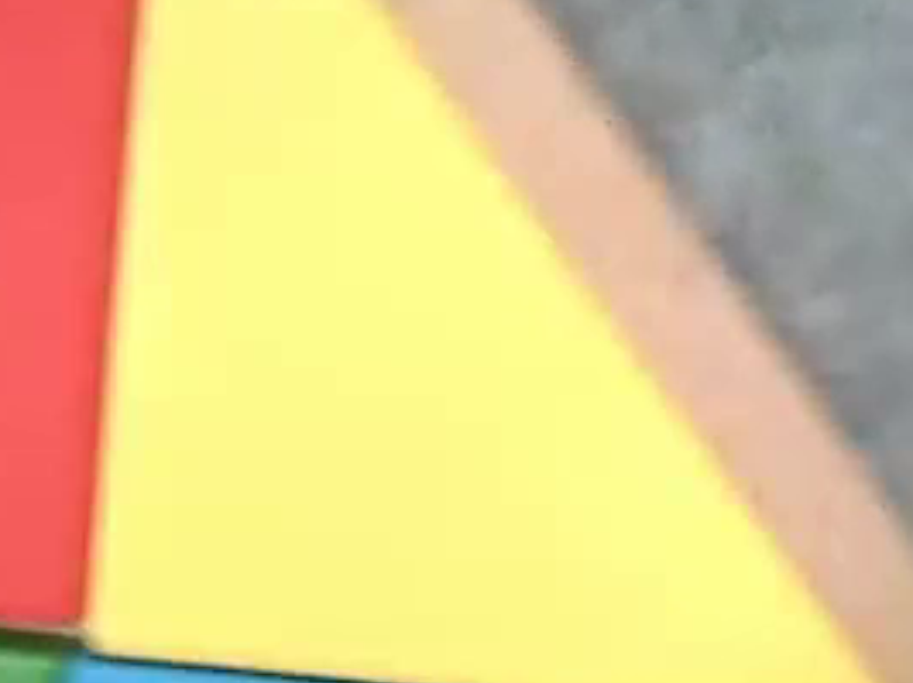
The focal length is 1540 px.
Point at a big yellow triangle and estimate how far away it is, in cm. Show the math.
Pixel: (399, 465)
Edge pixels: (96, 558), (541, 230)
Apparent size = sqrt((541 - 96)^2 + (558 - 230)^2) = 553 px
Physical size: about 4.4 cm
Depth = focal length * physical size / apparent size = 1540 * 4.4 / 553 = 12.3 cm
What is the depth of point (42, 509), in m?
0.12
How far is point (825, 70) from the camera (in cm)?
13.7
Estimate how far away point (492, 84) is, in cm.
12.2
